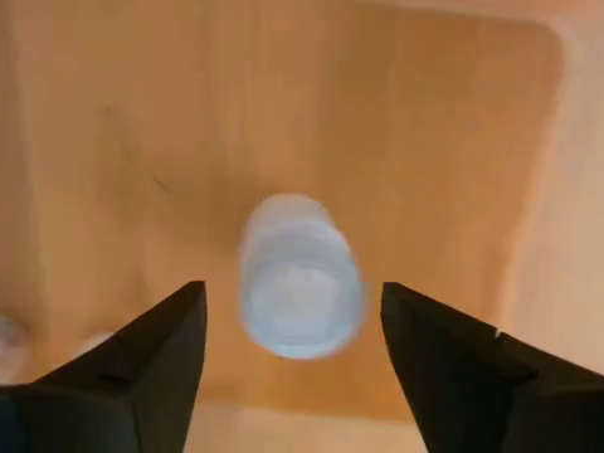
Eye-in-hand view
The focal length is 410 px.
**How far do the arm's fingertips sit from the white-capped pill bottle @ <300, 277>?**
The white-capped pill bottle @ <300, 277> sits 0.009 m from the gripper's fingertips.

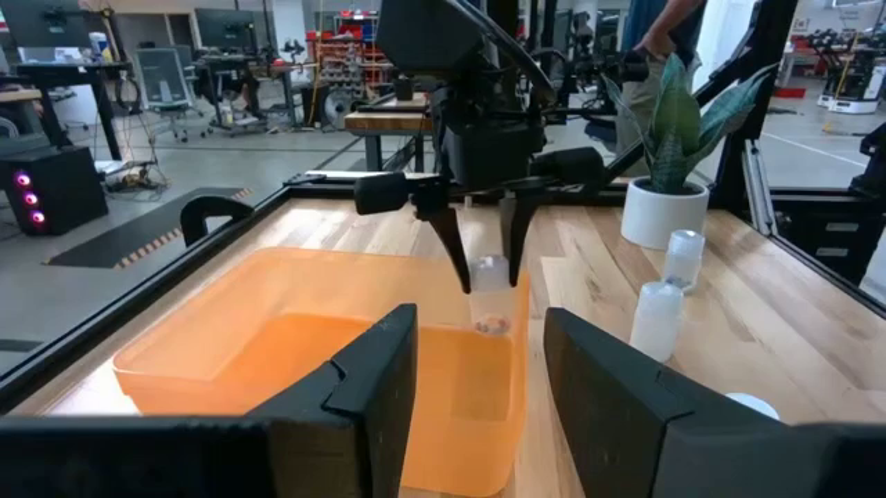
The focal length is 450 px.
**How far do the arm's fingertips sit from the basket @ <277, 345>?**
The basket @ <277, 345> sits 0.335 m from the gripper's fingertips.

